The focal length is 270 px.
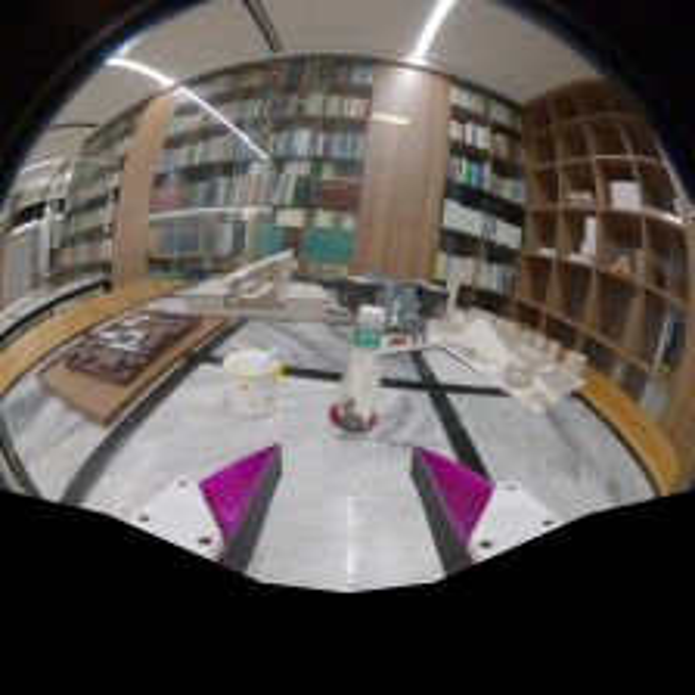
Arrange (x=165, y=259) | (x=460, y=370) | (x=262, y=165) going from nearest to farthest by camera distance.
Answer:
(x=460, y=370) → (x=262, y=165) → (x=165, y=259)

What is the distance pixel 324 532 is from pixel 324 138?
104.89 inches

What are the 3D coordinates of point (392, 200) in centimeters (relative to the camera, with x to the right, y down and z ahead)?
(39.1, -128.6, 211.4)

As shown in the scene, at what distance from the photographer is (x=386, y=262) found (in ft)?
7.591

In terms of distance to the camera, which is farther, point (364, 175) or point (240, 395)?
point (364, 175)

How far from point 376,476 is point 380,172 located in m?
2.407

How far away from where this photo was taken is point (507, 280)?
7.804 ft

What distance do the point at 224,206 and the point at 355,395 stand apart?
2.500 m

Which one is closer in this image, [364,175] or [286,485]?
[286,485]

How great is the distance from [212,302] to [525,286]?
110.01 inches

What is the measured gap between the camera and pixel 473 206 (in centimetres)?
264.0

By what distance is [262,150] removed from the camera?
1.918 m

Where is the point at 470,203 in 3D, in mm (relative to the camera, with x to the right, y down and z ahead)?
(1432, -1682, 2621)

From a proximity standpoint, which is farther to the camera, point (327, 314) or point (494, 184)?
point (494, 184)

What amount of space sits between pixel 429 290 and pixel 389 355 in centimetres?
24.3

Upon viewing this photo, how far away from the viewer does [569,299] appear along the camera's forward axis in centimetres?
186.1

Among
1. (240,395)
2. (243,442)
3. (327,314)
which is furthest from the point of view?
(327,314)

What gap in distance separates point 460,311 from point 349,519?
159.6cm

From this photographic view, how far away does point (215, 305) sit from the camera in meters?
0.911

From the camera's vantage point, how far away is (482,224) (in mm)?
2162

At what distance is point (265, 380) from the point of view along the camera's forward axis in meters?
0.426

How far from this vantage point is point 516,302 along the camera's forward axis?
7.983 feet

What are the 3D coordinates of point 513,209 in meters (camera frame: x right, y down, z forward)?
(1.908, -1.582, 2.384)
